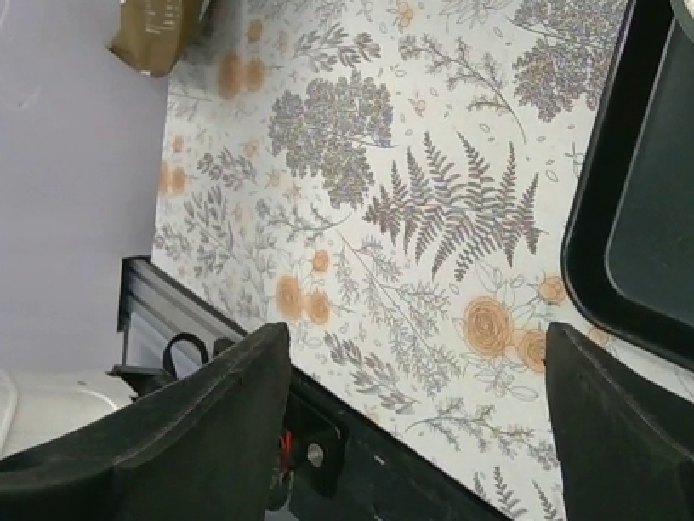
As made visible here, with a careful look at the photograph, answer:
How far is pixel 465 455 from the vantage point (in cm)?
45.2

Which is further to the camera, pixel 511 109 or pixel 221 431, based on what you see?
pixel 511 109

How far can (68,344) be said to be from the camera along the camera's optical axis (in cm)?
81.8

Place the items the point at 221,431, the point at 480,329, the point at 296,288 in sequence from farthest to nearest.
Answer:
the point at 296,288 > the point at 480,329 > the point at 221,431

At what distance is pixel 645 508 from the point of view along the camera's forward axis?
79 millimetres

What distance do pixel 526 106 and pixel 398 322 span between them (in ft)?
0.600

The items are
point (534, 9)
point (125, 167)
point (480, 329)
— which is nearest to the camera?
point (534, 9)

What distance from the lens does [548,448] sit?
400mm

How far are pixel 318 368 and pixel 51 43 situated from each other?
43.0 cm

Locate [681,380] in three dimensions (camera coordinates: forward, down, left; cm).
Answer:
(33.4, 6.3, -17.6)

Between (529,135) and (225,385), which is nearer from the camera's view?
(225,385)

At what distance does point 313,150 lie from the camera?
55.7 centimetres

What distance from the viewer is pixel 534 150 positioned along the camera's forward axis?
0.395 meters

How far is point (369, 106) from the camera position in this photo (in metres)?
0.502

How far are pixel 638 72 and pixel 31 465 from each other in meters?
0.335

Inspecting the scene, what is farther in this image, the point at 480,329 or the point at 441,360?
the point at 441,360

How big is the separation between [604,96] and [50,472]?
0.325 m

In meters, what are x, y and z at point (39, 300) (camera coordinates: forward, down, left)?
(0.780, 0.044, 0.338)

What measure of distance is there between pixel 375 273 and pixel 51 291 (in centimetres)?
44.6

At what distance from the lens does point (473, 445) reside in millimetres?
445

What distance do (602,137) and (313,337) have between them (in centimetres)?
31.3

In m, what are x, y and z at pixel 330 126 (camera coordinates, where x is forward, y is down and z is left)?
(0.538, -0.107, 0.012)

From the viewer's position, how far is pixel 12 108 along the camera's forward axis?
698 mm
